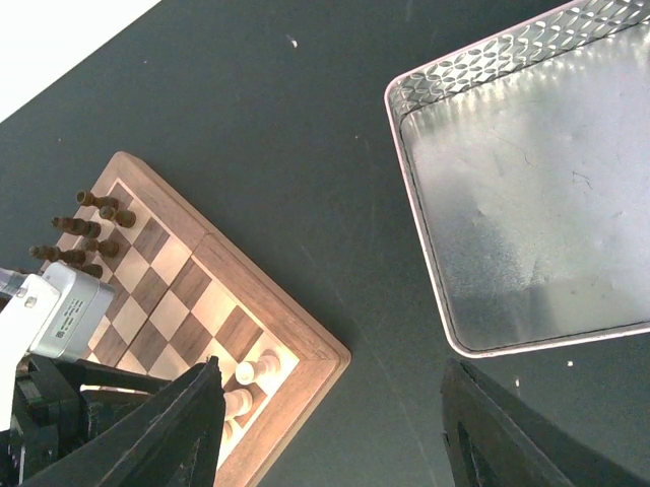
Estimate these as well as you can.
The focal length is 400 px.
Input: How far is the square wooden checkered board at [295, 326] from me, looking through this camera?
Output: Approx. 10.5 inches.
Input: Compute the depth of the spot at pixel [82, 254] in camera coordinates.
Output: Approx. 14.2 inches.
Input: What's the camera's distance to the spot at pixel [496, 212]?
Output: Approx. 9.9 inches.
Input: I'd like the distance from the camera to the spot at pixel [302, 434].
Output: Approx. 10.9 inches.
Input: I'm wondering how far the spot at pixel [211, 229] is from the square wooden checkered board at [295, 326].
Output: Approx. 4.3 inches.
